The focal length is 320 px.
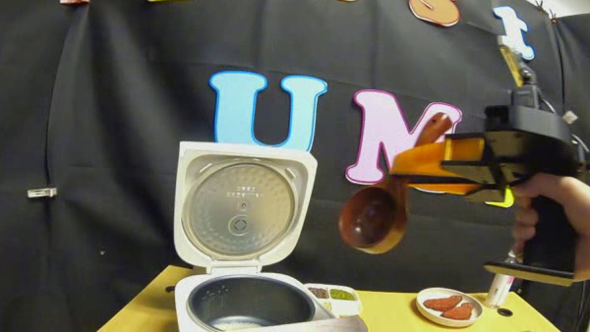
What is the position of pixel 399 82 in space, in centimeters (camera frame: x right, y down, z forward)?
(33.5, -29.7, 91.7)

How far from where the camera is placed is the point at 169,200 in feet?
2.864

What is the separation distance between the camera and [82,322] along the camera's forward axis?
0.779m

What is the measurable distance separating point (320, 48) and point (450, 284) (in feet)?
3.189

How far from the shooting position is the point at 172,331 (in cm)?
50.4

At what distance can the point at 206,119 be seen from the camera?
880 mm

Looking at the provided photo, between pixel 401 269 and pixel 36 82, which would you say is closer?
pixel 36 82

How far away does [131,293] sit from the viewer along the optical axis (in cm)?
86.4

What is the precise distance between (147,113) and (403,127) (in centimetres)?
76.5

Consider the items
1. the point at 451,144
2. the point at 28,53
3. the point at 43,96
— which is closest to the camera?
the point at 451,144

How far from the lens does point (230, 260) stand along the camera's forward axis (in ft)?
1.799

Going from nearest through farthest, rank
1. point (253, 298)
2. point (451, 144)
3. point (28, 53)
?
point (451, 144) < point (253, 298) < point (28, 53)

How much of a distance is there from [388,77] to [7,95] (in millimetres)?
1105

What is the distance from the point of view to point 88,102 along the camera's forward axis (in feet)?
2.636

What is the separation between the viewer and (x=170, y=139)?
2.831ft

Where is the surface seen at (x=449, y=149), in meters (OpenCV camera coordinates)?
(0.155, -0.021, 0.285)

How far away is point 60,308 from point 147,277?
1.170 feet

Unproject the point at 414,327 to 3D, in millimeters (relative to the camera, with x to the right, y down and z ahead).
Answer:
(315, 421, 631)

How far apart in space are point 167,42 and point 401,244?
1000 millimetres

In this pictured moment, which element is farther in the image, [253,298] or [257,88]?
[257,88]

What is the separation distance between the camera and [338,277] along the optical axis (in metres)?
0.910

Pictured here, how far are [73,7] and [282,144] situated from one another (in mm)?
900

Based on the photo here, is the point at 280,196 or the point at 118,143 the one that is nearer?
the point at 280,196
